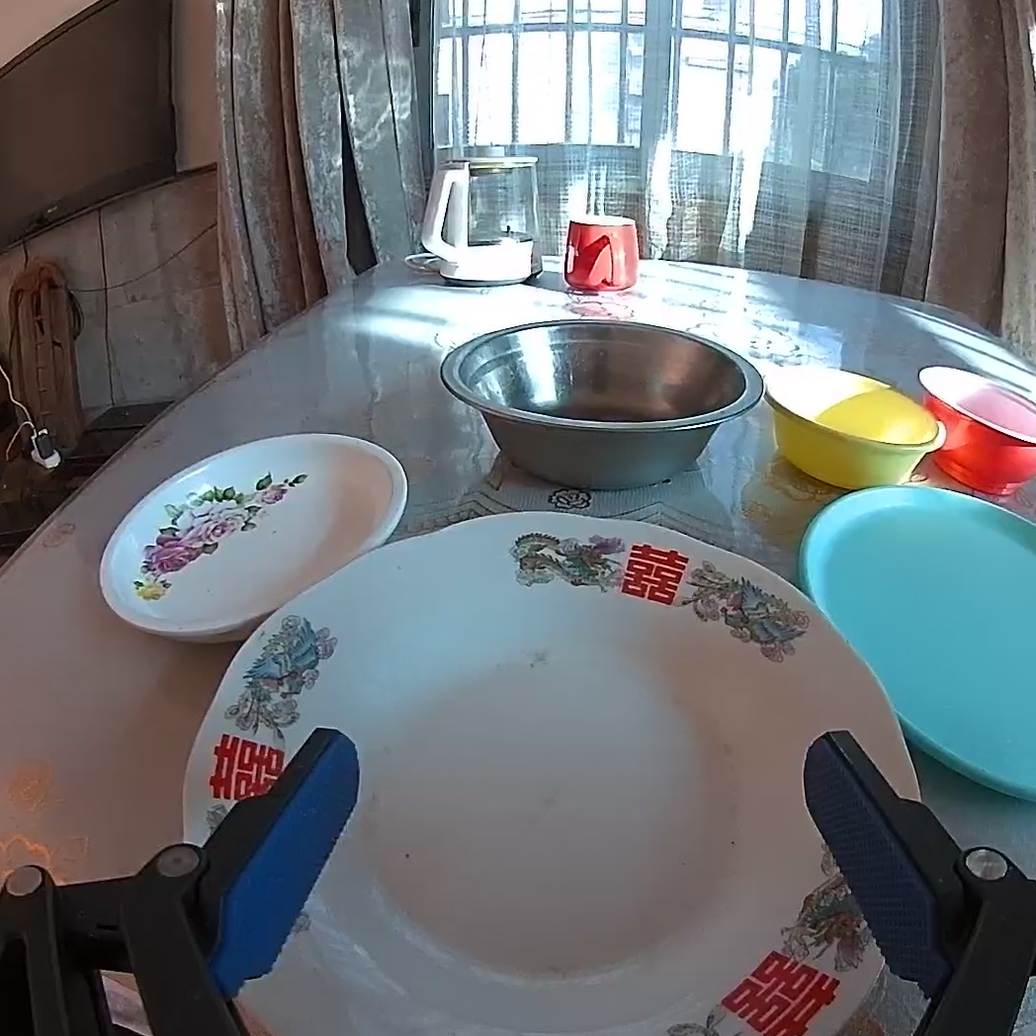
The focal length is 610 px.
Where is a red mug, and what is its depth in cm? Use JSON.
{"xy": [603, 244], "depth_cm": 62.6}
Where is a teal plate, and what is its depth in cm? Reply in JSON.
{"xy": [992, 638], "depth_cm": 23.0}
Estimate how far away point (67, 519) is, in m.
0.29
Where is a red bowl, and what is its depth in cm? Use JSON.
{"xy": [1004, 441], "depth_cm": 30.0}
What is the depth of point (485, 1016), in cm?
11.4
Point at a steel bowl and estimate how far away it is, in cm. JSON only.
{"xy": [586, 400], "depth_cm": 38.4}
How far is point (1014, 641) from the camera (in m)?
0.23
